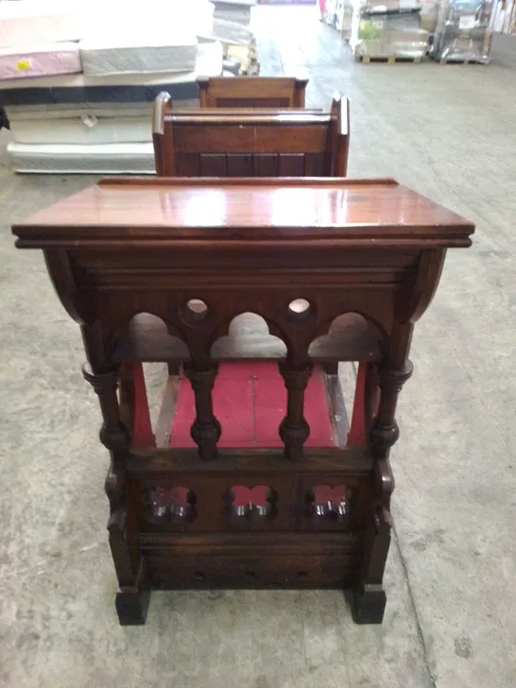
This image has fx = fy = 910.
Estimate the actual length of the turned wooden column located at column 382, row 479. Tell me briefly.

Maybe 0.60 metres.

I need to know which is nearer the camera, the turned wooden column located at column 382, row 479 or the wooden moulding trim located at column 273, row 244. Tell me briefly.

It's the wooden moulding trim.

How long is the wooden moulding trim located at column 273, row 244 at its longest point? Tell me briefly.

I make the wooden moulding trim located at column 273, row 244 about 0.75 metres.

